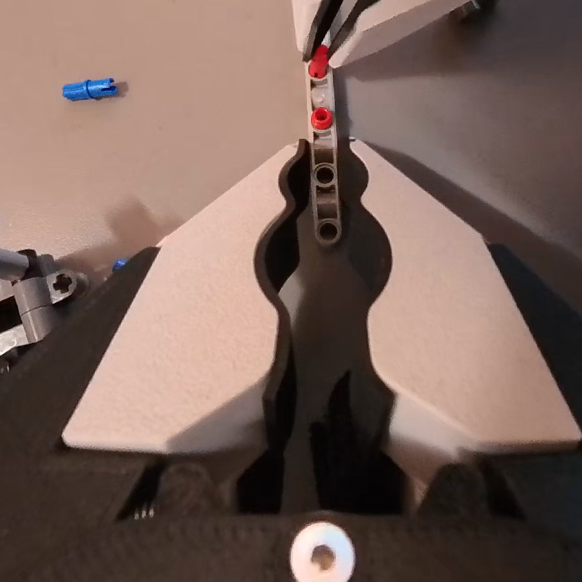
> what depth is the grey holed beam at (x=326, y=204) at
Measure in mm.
144 millimetres
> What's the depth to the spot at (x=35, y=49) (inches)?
6.3 inches
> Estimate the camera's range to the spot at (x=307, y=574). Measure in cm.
5.6 centimetres
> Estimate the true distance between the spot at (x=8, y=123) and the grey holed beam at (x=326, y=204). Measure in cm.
10.2 centimetres
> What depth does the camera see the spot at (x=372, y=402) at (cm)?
7.4 centimetres
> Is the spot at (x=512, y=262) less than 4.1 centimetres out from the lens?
no
